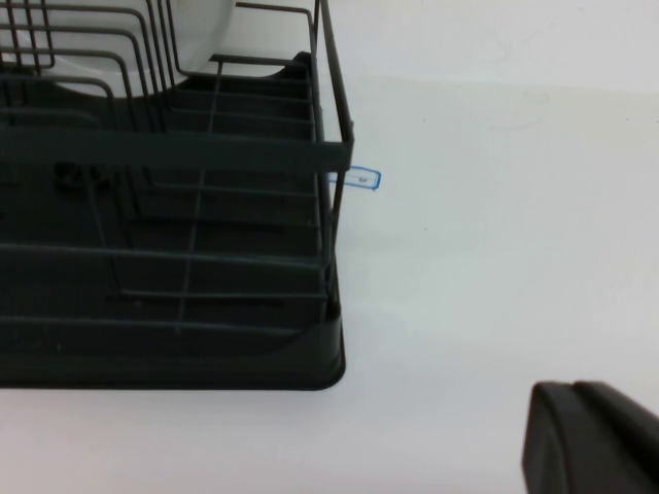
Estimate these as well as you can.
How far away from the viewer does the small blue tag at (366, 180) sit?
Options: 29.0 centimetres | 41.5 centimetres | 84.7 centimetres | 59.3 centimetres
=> 41.5 centimetres
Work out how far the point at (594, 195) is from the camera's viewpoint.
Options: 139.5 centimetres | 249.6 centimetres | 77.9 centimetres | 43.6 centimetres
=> 43.6 centimetres
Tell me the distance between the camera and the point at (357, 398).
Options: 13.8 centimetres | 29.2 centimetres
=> 29.2 centimetres
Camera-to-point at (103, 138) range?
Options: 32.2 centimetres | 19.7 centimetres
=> 19.7 centimetres
